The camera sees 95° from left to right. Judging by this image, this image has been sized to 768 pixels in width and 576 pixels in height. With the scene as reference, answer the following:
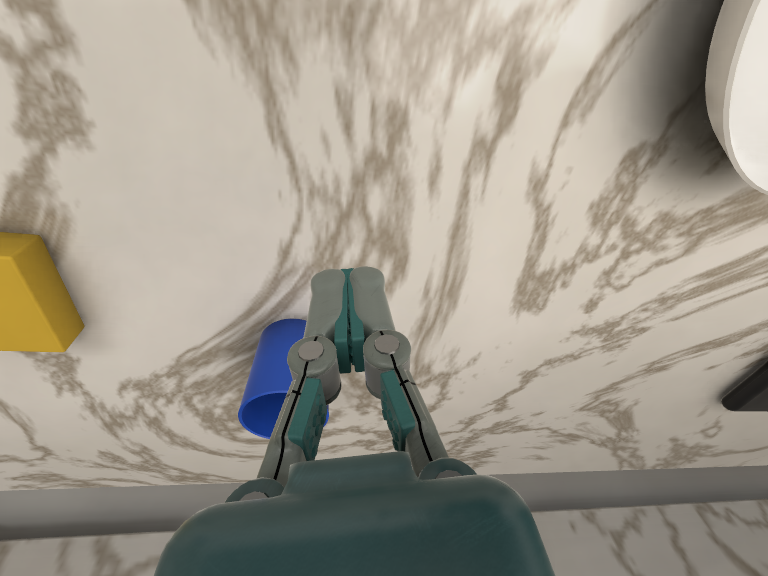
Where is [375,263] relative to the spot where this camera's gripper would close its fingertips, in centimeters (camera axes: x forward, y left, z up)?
(17.1, -0.5, 2.6)

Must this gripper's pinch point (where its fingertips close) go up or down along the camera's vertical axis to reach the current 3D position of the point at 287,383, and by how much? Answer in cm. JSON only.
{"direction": "down", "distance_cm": 6.4}

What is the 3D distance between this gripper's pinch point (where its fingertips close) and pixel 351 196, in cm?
15.1

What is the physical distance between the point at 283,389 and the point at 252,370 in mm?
44

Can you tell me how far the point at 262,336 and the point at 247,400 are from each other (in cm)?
6.9

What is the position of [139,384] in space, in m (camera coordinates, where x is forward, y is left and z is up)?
(0.352, 0.243, -0.096)

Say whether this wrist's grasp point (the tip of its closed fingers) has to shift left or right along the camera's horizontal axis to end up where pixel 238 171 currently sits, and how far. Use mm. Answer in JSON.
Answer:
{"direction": "left", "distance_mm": 84}

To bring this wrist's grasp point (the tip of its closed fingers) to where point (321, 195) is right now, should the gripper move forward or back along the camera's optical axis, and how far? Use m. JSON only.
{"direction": "forward", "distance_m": 0.130}

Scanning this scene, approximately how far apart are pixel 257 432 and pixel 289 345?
0.07 m

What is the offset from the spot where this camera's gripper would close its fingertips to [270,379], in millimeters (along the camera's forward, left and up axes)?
(142, 72, -62)

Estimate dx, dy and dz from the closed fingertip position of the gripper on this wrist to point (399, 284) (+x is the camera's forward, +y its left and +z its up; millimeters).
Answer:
(187, -25, 9)

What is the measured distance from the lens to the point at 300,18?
18.8 cm

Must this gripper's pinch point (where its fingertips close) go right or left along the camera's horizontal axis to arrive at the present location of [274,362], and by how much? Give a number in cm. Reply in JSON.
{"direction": "left", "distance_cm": 7.3}

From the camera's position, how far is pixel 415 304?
0.32 meters

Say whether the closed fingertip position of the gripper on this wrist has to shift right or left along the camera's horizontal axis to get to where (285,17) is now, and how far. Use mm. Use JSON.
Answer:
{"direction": "left", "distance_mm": 40}

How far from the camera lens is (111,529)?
0.61m

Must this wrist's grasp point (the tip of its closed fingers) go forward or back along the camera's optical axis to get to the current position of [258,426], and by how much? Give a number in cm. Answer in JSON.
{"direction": "forward", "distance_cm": 16.9}

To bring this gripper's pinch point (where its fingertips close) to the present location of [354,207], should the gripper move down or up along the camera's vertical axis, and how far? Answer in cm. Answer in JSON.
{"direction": "up", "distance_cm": 6.4}

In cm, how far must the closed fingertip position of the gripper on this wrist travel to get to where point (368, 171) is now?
15.0

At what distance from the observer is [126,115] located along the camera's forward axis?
208mm
